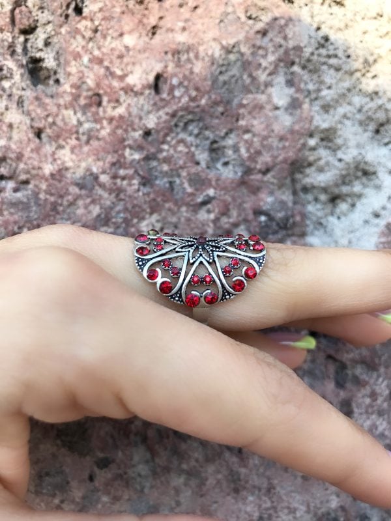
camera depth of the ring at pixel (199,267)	16.2 cm
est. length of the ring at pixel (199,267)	2.7 cm
